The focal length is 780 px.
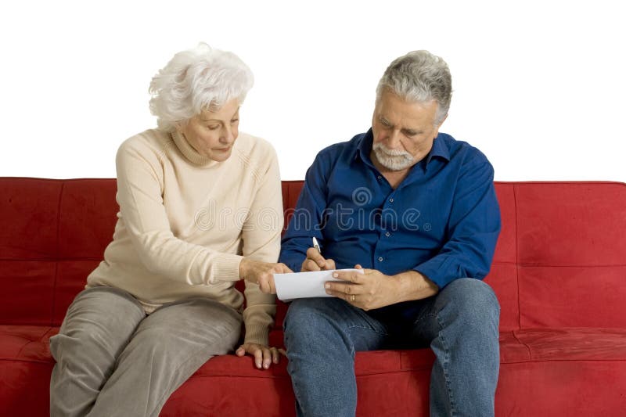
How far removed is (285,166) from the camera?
3.74 m

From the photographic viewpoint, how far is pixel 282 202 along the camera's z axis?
284 centimetres

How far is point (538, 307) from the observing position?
10.0 feet

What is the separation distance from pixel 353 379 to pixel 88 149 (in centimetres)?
205

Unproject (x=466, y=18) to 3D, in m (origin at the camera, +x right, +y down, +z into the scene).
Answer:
(0.72, -0.89, 3.63)

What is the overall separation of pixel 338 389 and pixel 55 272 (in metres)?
1.49

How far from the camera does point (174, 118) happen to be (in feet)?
8.55

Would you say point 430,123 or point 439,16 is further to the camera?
point 439,16

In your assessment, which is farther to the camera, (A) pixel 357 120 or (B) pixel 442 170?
(A) pixel 357 120

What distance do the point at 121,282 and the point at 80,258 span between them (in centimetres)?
59

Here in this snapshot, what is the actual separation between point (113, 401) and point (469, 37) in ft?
7.73

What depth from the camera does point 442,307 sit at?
2428 millimetres

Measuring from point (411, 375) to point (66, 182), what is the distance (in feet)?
5.59

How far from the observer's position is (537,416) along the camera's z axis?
2467 millimetres

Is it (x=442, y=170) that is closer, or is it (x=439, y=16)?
(x=442, y=170)

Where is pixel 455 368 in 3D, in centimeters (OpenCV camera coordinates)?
(42, 47, 228)

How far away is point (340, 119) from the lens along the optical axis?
3.72m

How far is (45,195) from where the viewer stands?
3.24 m

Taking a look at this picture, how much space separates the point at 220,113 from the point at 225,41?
1.22m

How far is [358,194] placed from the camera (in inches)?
109

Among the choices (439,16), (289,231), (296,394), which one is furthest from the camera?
(439,16)

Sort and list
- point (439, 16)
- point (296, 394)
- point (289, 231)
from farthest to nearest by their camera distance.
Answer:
point (439, 16), point (289, 231), point (296, 394)

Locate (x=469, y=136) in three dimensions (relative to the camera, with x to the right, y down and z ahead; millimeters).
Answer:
(743, -343, 3697)
